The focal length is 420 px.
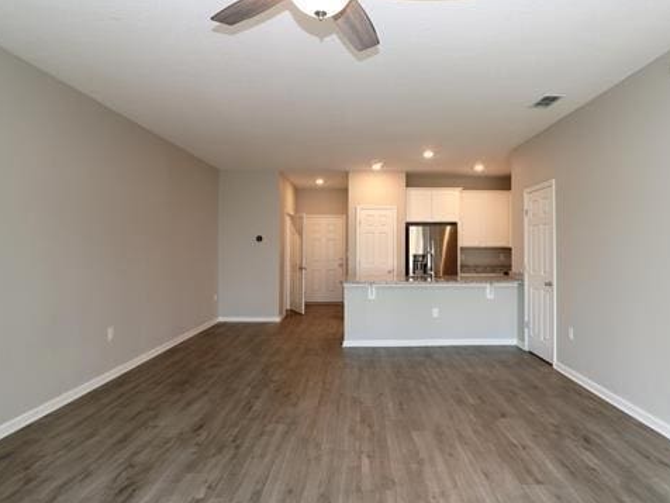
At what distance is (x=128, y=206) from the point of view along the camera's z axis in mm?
4604

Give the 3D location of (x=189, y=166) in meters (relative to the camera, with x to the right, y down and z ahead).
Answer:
(-2.04, -1.21, 6.15)

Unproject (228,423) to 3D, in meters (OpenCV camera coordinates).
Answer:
(-0.77, 1.27, 3.23)

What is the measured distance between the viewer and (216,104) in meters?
4.02

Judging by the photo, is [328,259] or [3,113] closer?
[3,113]

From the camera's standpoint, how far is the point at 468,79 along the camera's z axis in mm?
3240

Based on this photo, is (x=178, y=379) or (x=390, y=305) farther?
(x=390, y=305)

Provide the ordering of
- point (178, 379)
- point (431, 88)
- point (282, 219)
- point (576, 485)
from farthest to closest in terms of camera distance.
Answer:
point (282, 219), point (178, 379), point (431, 88), point (576, 485)

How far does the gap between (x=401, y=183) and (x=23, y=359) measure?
220 inches

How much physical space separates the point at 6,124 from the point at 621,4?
3.97m

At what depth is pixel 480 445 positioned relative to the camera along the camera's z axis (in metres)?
2.71

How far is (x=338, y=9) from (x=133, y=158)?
3.76 m

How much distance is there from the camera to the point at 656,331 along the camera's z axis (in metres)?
2.81

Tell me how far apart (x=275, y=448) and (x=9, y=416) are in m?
1.88

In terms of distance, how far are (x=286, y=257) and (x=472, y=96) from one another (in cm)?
507

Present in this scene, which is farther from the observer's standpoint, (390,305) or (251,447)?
(390,305)

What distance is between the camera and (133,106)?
4.15m

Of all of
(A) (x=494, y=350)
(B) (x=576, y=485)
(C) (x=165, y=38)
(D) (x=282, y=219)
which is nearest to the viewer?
(B) (x=576, y=485)

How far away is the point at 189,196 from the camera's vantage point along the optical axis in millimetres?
6174

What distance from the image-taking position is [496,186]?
7814mm

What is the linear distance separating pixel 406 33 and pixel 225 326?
220 inches

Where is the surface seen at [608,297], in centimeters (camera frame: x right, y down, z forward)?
(234, 40, 336)

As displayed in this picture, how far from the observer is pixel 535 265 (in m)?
4.85
